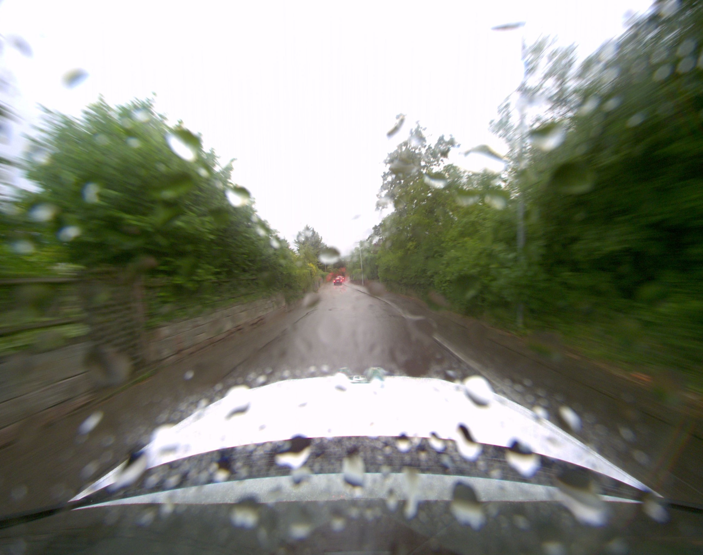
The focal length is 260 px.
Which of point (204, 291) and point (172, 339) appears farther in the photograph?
point (204, 291)

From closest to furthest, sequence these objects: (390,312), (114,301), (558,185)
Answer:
(558,185) → (114,301) → (390,312)

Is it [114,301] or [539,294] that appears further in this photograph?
[539,294]

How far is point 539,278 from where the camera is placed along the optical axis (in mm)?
5332

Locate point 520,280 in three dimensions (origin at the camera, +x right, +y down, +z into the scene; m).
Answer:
(2.91, 0.09, 4.68)

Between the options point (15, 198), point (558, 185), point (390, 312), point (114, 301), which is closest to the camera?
point (15, 198)

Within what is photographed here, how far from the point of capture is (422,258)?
11241mm

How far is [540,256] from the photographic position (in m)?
5.22

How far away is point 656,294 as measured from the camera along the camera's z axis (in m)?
3.33

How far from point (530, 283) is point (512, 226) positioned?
5.21 feet

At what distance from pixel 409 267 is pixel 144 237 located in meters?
12.1

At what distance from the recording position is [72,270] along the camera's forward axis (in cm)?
325

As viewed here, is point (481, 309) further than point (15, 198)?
Yes

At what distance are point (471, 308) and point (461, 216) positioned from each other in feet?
10.3

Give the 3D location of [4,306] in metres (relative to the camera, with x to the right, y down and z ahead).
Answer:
(-3.57, 0.31, 2.67)

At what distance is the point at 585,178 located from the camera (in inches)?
141

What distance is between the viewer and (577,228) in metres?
3.92

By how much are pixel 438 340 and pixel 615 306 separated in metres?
2.93

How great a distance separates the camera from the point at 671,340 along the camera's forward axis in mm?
2865

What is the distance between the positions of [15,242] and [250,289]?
18.9ft

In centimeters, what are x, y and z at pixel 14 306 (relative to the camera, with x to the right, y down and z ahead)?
(-352, 31, 271)

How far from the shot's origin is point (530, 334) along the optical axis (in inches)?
205

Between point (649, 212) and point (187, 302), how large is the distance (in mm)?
7226
